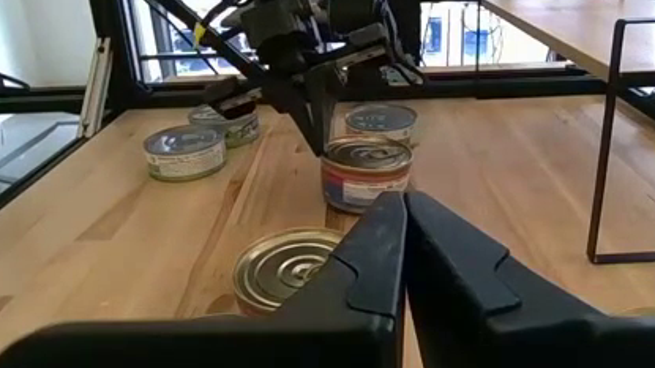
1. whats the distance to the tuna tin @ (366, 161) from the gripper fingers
About 340 millimetres
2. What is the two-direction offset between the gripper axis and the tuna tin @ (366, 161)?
6 millimetres to the left, then 133 millimetres down
